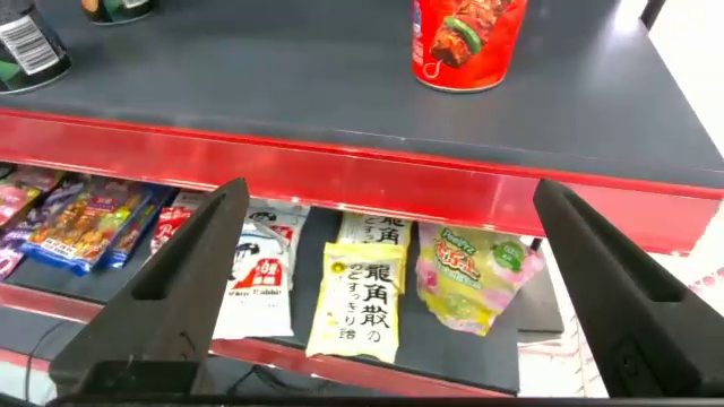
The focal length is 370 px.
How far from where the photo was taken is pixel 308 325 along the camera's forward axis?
54.4 cm

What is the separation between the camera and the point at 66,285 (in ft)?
2.007

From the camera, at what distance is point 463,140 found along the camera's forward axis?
203 millimetres

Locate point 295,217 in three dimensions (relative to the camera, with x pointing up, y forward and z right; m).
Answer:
(-0.020, 0.664, -0.112)

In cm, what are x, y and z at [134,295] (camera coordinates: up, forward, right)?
(-1.9, 7.8, -4.7)

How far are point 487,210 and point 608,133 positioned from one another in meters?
0.079

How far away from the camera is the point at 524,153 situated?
0.195m

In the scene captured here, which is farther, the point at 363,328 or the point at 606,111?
the point at 363,328

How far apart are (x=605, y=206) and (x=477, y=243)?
25.5cm

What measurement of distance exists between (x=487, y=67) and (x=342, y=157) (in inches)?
4.11

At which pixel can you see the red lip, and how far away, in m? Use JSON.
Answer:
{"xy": [338, 158], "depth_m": 0.211}

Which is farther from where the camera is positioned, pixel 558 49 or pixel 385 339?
pixel 385 339

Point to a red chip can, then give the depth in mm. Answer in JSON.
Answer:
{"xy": [464, 41], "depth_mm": 212}

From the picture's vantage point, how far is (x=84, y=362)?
63 mm

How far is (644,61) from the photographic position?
25.5 centimetres

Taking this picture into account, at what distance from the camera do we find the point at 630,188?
18.6cm

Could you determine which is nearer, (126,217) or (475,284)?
(475,284)

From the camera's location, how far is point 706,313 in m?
0.071

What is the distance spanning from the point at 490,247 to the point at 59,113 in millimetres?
420
